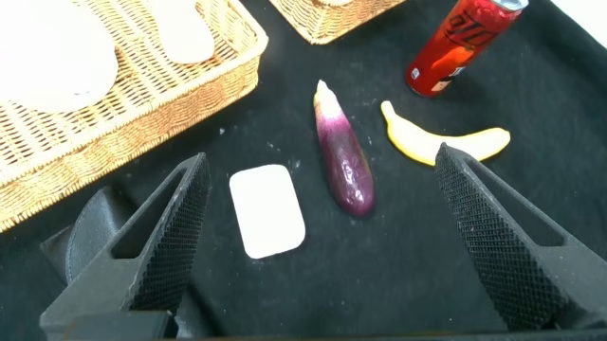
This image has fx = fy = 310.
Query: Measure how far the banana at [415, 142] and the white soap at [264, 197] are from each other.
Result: 19.5 cm
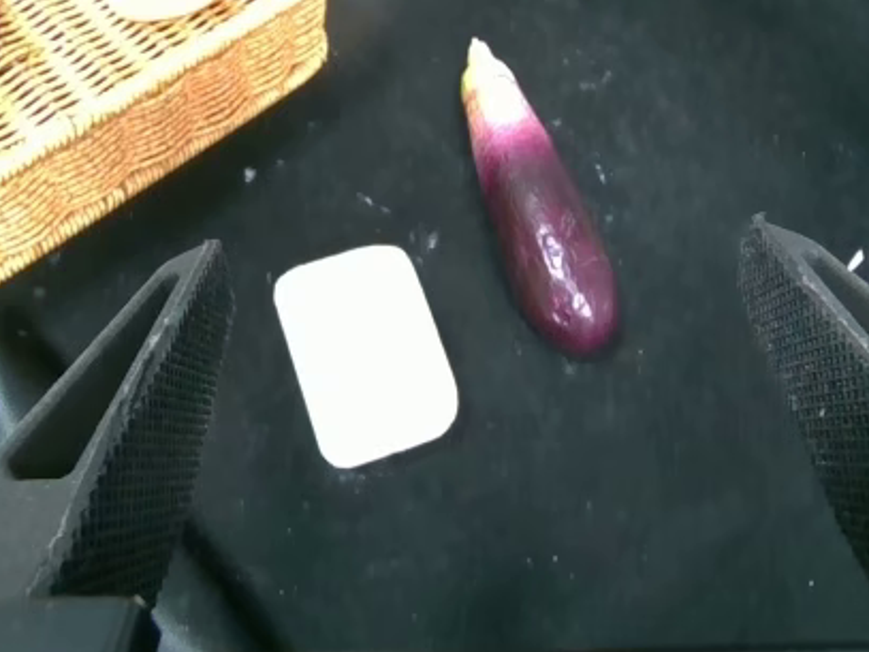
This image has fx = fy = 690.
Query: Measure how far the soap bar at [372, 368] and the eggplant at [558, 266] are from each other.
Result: 9.1 cm
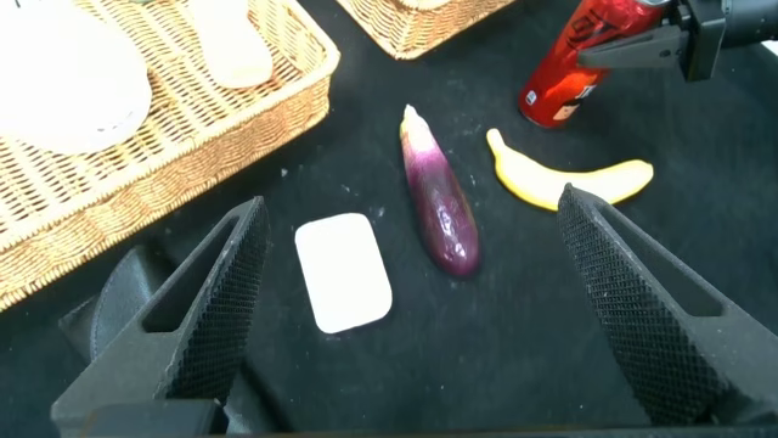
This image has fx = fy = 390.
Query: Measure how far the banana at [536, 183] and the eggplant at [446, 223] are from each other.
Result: 11.1 cm
